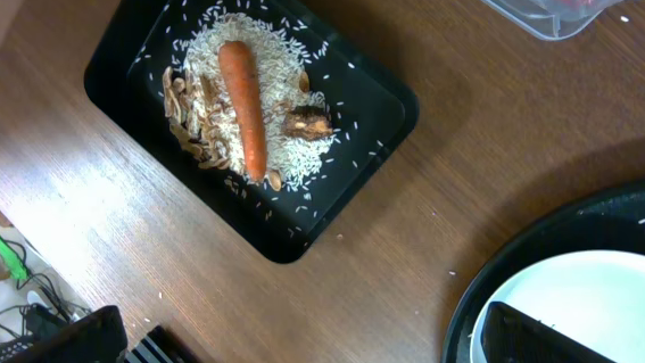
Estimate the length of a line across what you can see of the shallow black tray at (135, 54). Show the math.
Physical span ≈ 19.5 cm
Opposite edges: (171, 171), (311, 13)
Apparent span = √((311 - 171)² + (171 - 13)²) = 211 px
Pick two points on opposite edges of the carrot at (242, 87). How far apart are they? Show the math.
Physical span ≈ 11.8 cm
Opposite edges: (231, 41), (264, 173)
Apparent span = √((264 - 231)² + (173 - 41)²) = 136 px
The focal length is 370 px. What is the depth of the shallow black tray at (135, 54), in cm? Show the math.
Distance = focal length · physical span / apparent span = 370 · 19.5 / 211 = 34.2 cm
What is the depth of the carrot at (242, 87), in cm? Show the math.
Distance = focal length · physical span / apparent span = 370 · 11.8 / 136 = 32.1 cm
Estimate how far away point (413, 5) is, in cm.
30.6
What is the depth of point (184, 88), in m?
0.359
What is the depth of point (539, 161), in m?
0.302
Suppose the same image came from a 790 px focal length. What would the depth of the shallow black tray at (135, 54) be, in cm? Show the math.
Distance = focal length · physical span / apparent span = 790 · 19.5 / 211 = 73.0 cm
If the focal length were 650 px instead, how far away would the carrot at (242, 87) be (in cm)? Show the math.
Distance = focal length · physical span / apparent span = 650 · 11.8 / 136 = 56.4 cm
